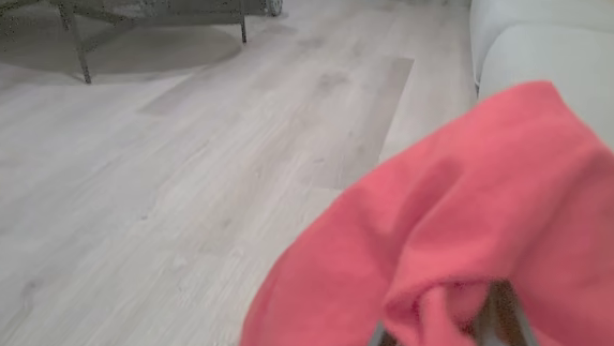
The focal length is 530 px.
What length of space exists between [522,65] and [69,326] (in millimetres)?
959

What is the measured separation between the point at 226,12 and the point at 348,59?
2.581 feet

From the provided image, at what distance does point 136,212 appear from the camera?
48.69 inches

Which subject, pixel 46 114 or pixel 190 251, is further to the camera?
pixel 46 114

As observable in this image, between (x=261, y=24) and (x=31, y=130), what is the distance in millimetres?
1412

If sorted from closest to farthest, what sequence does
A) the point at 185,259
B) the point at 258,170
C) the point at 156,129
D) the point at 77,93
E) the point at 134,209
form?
the point at 185,259 < the point at 134,209 < the point at 258,170 < the point at 156,129 < the point at 77,93

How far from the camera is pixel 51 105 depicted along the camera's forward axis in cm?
178.4

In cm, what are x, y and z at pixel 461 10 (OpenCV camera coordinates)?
(99.4, -106.8, 341.2)

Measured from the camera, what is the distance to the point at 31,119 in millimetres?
1693

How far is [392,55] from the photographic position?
2.37 m

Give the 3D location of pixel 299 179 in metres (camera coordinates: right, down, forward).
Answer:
(-0.014, 0.017, 1.359)

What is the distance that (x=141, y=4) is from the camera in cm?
281.1

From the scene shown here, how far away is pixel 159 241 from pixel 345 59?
4.603ft

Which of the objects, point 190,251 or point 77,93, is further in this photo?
point 77,93

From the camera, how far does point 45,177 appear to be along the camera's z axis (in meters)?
1.38

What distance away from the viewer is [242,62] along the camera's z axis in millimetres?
2201

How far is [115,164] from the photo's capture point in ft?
4.73

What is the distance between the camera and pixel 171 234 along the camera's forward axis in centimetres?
115.6

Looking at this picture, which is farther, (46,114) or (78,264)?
(46,114)

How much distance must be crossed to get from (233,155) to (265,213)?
30.7 centimetres

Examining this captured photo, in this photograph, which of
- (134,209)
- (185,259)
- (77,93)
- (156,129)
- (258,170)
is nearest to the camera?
(185,259)

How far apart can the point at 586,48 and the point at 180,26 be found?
196.4 centimetres

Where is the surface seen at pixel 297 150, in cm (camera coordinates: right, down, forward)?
(-2.0, -6.0, 150.9)
